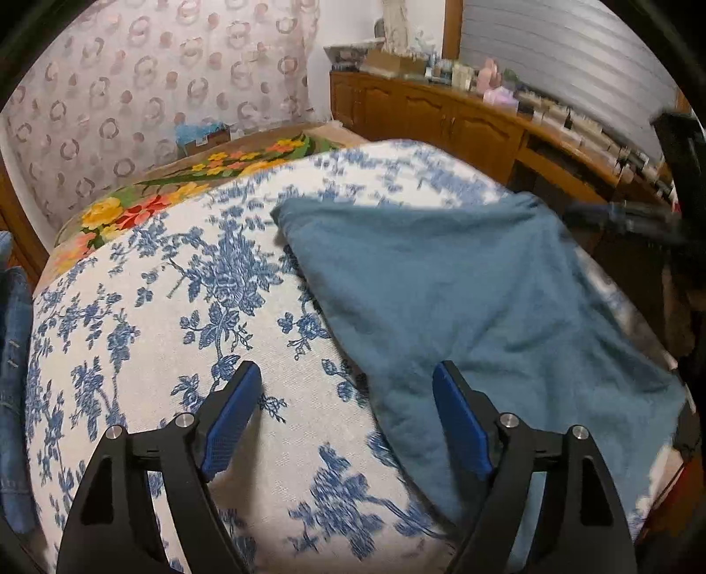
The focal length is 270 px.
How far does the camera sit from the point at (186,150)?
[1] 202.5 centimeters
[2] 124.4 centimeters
[2]
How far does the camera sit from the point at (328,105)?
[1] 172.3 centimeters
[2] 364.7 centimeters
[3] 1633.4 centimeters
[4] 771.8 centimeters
[1]
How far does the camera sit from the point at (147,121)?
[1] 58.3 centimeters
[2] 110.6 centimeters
[2]
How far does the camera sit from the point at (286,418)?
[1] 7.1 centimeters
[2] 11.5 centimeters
[2]
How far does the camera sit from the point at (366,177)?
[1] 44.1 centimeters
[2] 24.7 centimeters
[2]
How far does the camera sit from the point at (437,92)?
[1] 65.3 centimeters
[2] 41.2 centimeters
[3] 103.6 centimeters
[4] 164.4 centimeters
[3]
